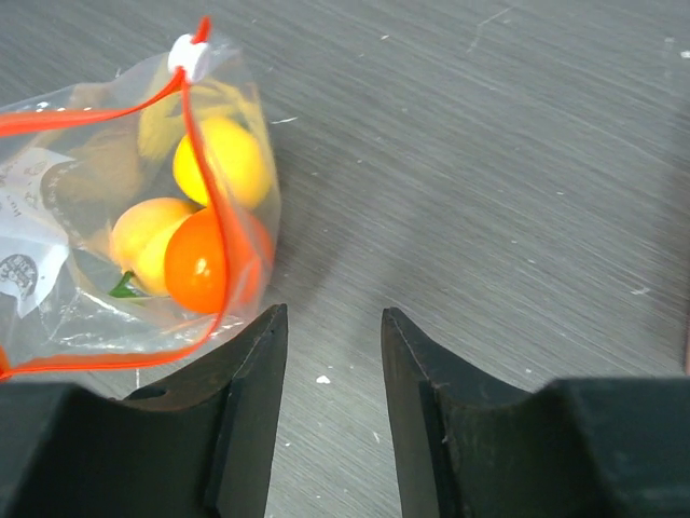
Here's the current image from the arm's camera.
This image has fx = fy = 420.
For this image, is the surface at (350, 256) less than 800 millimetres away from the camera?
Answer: Yes.
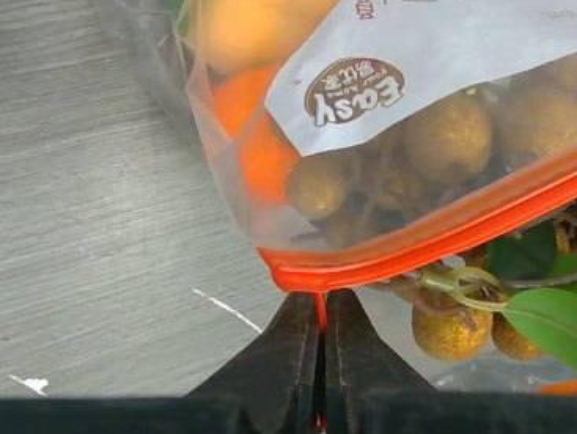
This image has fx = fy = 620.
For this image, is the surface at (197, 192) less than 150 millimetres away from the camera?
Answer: No.
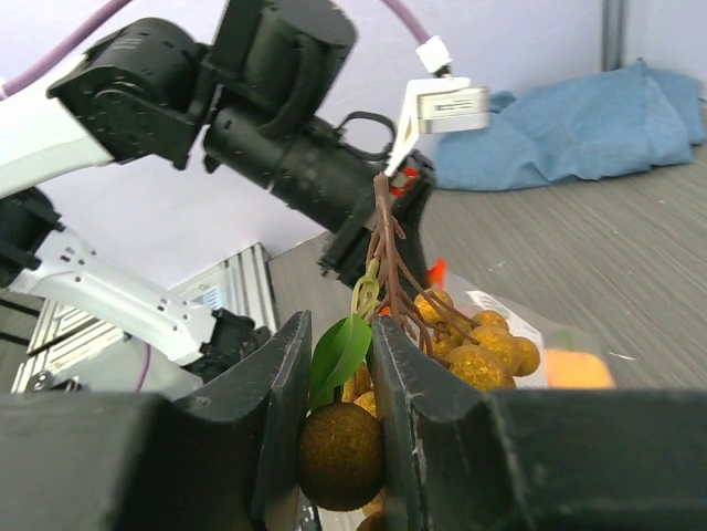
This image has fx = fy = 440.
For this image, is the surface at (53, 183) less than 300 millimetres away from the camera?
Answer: No.
